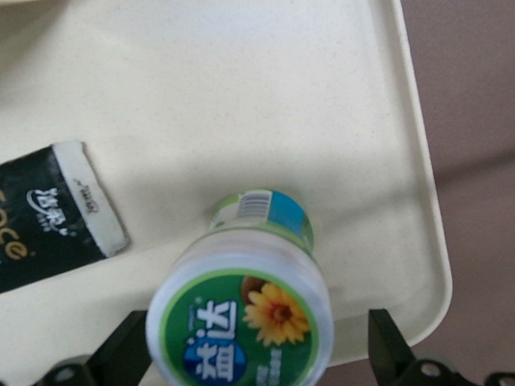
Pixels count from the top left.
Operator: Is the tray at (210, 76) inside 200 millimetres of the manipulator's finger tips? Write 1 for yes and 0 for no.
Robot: 1
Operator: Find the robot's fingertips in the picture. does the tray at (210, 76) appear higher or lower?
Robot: higher
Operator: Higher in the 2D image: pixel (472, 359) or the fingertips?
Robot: the fingertips
